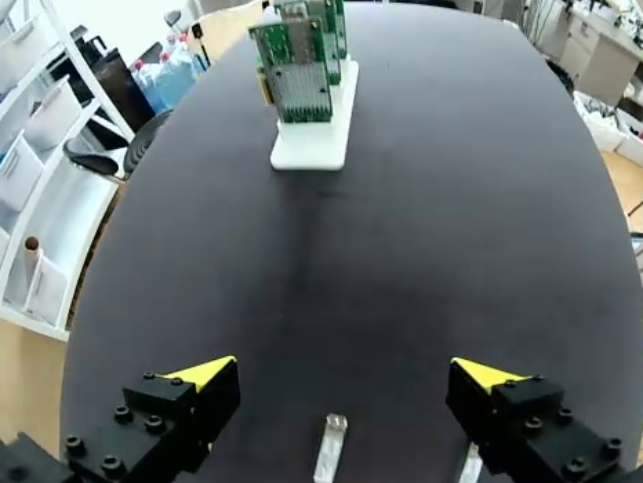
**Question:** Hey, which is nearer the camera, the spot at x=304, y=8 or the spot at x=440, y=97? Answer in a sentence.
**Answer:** Depth-wise, of the spot at x=304, y=8 and the spot at x=440, y=97, the nearer is the spot at x=304, y=8.

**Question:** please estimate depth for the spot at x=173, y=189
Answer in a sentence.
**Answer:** The spot at x=173, y=189 appears at a camera distance of 32.0 cm.

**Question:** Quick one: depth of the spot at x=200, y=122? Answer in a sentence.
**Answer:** The camera sees the spot at x=200, y=122 at a depth of 38.0 cm.

